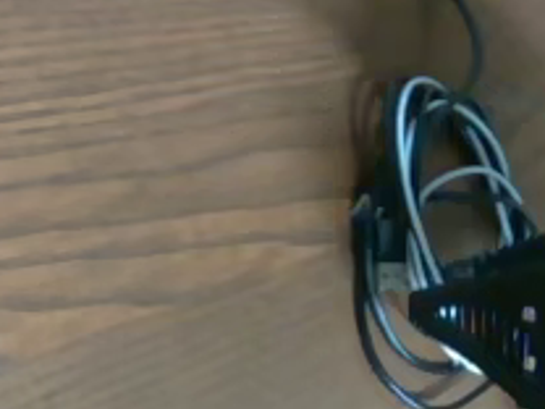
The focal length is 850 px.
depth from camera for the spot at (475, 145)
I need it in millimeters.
The spot at (475, 145) appears at a camera distance of 481 millimeters.
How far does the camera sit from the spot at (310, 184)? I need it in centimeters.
The camera sees the spot at (310, 184) at a depth of 40.7 centimeters.
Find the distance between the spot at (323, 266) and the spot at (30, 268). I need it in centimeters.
Measured in 3D, the distance from the spot at (323, 266) to the spot at (30, 268) is 14.7 centimeters.
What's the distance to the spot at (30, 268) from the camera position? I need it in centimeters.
The distance from the camera to the spot at (30, 268) is 30.9 centimeters.
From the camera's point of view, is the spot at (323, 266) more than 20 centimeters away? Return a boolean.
True
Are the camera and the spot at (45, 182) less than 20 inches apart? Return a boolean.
True
